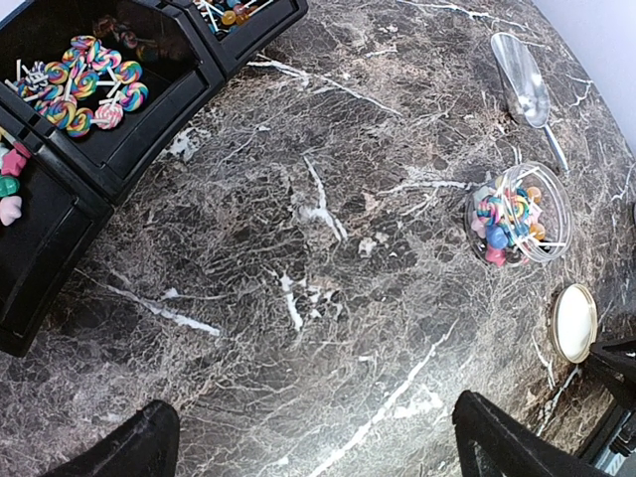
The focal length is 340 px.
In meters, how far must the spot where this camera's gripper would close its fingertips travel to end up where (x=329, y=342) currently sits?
0.140

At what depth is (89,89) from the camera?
0.707 ft

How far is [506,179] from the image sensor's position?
0.245m

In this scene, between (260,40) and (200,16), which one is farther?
(260,40)

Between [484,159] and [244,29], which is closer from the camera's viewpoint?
[244,29]

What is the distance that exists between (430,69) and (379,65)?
0.211 ft

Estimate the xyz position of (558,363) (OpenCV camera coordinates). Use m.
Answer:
(0.259, 0.128, 0.273)

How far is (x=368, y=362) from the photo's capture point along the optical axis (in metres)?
0.233

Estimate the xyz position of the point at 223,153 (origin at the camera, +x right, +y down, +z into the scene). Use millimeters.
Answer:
(-65, -65, 246)

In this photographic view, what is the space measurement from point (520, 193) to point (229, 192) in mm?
242

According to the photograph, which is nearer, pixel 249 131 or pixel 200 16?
pixel 200 16

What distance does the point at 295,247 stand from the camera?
0.241m

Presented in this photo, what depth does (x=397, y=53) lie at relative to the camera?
315 millimetres

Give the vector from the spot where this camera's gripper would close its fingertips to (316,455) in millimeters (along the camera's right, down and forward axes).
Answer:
(2, 98, 116)

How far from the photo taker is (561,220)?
245 millimetres

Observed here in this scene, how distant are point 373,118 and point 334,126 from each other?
0.039 metres

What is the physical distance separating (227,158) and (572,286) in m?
0.372

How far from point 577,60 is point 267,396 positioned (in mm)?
743

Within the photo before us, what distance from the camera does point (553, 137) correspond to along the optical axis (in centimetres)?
32.6

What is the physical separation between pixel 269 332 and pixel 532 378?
25.3 centimetres

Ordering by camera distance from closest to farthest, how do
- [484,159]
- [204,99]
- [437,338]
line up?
1. [204,99]
2. [437,338]
3. [484,159]

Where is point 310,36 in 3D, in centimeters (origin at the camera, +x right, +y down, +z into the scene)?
(0.1, -19.9, 29.4)

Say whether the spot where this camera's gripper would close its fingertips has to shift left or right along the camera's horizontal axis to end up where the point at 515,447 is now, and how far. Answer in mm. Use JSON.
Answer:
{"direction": "right", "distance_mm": 46}

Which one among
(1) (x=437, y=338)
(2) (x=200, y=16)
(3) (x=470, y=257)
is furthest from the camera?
(3) (x=470, y=257)

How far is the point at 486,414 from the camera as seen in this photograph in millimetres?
75

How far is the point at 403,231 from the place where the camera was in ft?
0.865

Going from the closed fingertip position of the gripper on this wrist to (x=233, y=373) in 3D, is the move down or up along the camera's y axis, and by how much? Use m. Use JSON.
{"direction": "down", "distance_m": 0.034}
